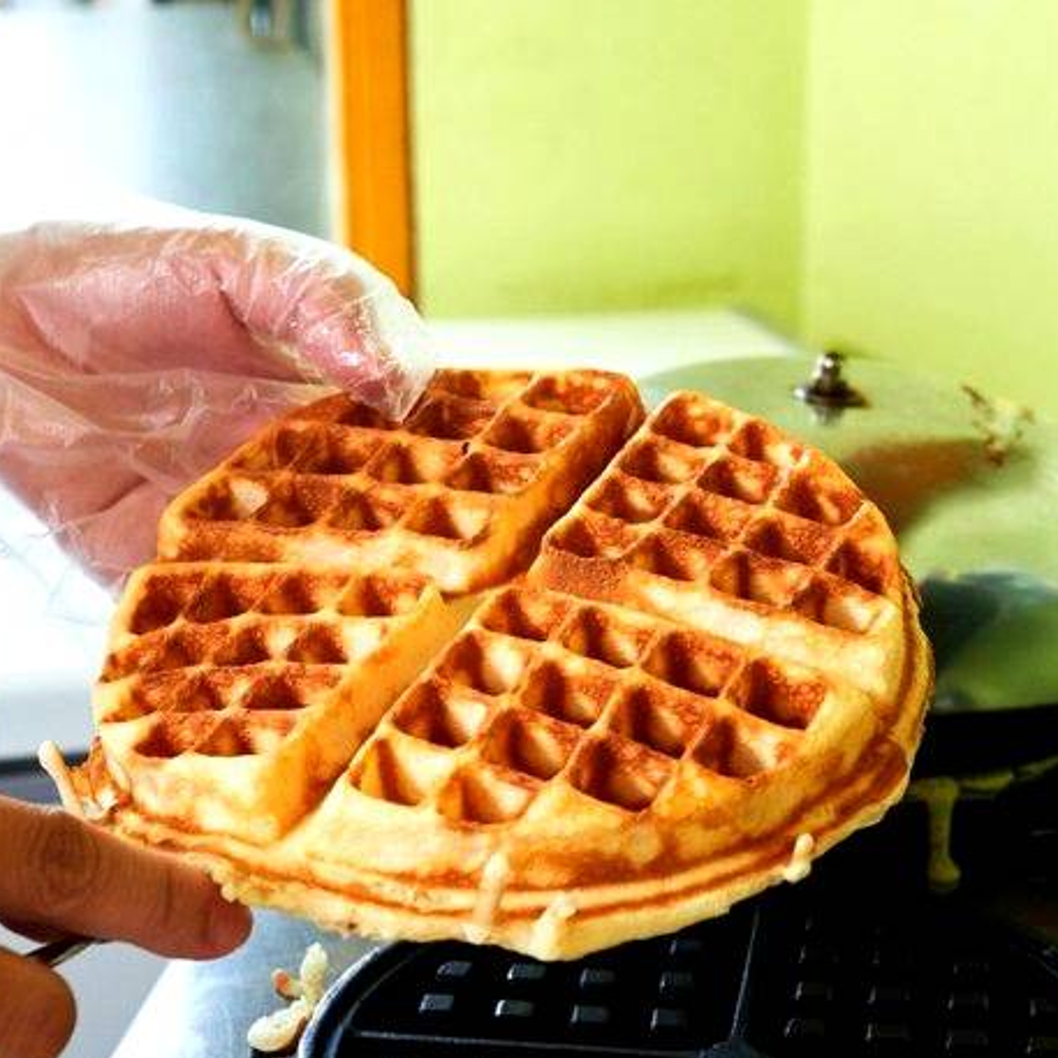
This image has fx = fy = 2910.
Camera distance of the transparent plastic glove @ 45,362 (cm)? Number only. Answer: 78.3
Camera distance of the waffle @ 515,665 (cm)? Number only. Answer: 68.8
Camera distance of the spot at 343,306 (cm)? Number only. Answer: 74.6
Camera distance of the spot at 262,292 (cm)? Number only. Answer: 75.2
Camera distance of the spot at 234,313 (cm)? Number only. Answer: 77.0
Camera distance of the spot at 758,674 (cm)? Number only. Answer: 67.3
